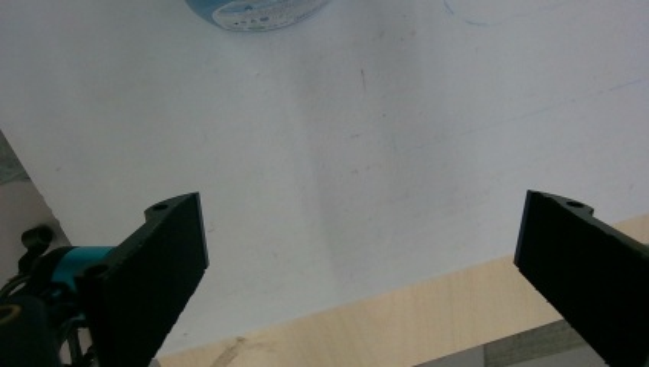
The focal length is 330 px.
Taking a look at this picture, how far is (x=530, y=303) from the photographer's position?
0.32 meters

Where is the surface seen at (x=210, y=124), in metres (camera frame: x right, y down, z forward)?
(-0.079, -0.040, 0.230)

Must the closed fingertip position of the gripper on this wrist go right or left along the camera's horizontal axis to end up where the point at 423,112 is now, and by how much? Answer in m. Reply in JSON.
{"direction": "right", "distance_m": 0.065}

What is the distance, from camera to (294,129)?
238 mm

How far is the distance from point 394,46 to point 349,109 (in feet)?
0.17

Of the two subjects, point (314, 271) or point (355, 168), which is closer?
point (355, 168)

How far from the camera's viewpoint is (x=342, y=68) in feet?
0.75

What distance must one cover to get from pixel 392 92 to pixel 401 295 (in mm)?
178

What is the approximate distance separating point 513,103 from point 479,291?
0.561 ft

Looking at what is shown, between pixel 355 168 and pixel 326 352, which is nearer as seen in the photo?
pixel 355 168

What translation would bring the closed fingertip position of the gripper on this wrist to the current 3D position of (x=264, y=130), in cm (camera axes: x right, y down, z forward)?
(-5.1, -4.4, 12.4)

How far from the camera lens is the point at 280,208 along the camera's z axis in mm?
257

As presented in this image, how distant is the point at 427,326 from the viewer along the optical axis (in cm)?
31.4

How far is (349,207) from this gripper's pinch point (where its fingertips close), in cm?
15.2

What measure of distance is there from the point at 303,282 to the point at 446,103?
182 mm

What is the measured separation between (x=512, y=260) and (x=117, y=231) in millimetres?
332

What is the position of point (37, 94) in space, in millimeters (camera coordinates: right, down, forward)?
(-183, -57, 211)

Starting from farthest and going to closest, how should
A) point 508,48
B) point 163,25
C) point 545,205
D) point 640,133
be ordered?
1. point 640,133
2. point 508,48
3. point 163,25
4. point 545,205

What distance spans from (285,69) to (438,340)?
0.28 metres

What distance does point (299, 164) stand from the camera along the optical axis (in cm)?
24.7

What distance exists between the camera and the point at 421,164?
25.9cm

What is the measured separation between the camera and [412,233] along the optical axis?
279mm

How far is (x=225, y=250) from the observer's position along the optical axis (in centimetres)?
26.3

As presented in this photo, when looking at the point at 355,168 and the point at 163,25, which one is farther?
the point at 355,168

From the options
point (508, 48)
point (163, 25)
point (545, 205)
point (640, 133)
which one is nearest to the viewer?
point (545, 205)

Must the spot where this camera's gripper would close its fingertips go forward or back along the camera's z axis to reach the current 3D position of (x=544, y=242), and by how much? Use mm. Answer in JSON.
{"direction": "back", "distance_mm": 27}

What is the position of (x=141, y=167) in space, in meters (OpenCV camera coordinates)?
(-0.129, -0.011, 0.234)
